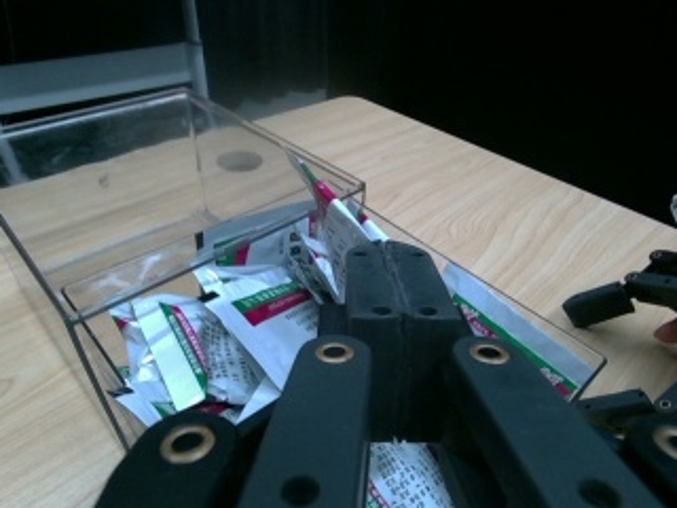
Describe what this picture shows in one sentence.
A black robot gripper reaches into a clear plastic container of white, green and magenta packets on a light wooden table, with part of another black gripper visible at the right.

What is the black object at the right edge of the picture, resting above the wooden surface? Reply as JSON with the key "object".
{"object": "part of another robot gripper"}

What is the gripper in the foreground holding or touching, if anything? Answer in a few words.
Apparently a printed sachet

closest to cam between the spot at (x=68, y=83) and the sachets near (x=254, y=318)? Reply in plain English.
It looks like the sachets near (x=254, y=318) is nearer.

The spot at (x=375, y=337) is how far from the camera, in inches? Reply in plain English.
3.2 inches from the camera.

